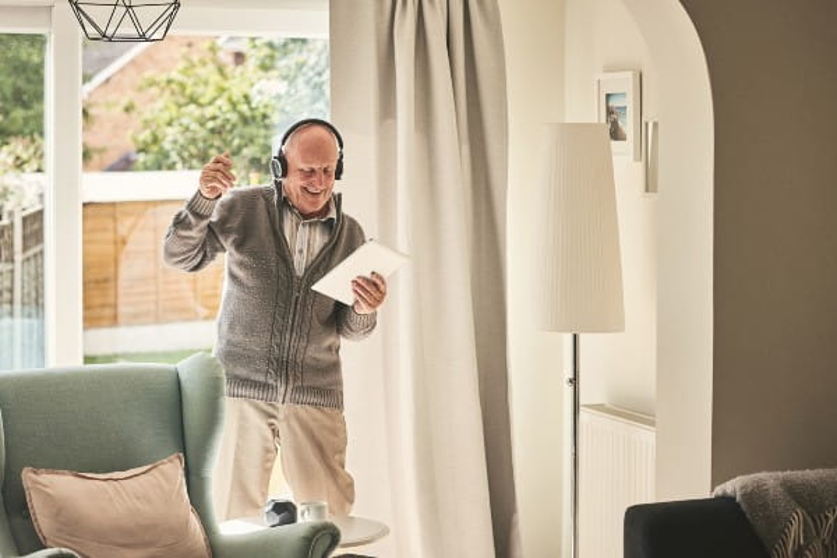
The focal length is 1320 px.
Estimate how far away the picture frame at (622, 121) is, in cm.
455.5
